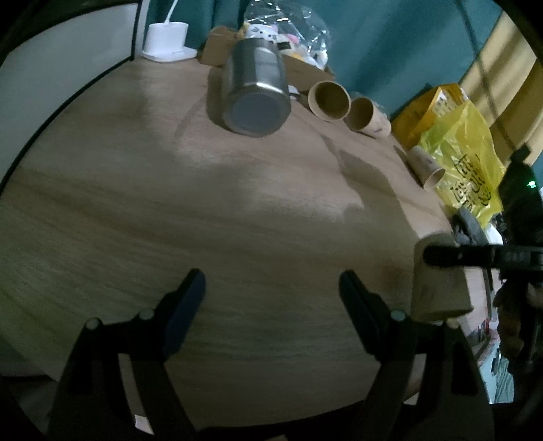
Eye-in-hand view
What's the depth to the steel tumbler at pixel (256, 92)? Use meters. Roughly 0.166 meters.
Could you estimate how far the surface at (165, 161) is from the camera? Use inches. Roughly 6.3 inches.
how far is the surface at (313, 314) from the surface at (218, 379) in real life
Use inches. Roughly 3.2 inches.
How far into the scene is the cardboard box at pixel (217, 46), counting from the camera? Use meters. Roughly 0.265 meters.
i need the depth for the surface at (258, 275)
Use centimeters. Roughly 14.1 centimeters.
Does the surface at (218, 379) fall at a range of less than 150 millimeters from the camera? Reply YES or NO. YES.
